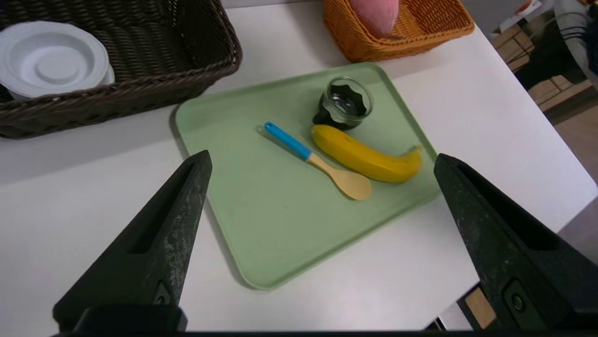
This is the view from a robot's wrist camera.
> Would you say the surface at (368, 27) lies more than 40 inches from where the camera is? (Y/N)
N
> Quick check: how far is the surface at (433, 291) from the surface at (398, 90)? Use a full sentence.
The segment joining the surface at (433, 291) and the surface at (398, 90) has a length of 35.2 centimeters.
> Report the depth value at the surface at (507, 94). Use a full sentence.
Along the camera's viewing axis, the surface at (507, 94) is 67.6 centimeters out.
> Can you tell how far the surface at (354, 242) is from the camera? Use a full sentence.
The camera is separated from the surface at (354, 242) by 40.4 centimeters.
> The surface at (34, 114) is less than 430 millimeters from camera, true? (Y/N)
Y
